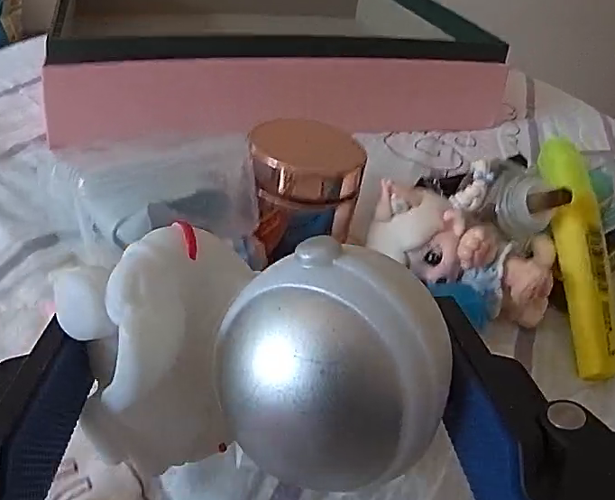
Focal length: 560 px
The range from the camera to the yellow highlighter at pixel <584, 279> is 19.8 cm.
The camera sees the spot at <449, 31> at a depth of 38.1 cm.
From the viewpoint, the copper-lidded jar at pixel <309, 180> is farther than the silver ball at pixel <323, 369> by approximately 10.4 cm.
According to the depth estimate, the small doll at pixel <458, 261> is 20.0 cm from the camera.
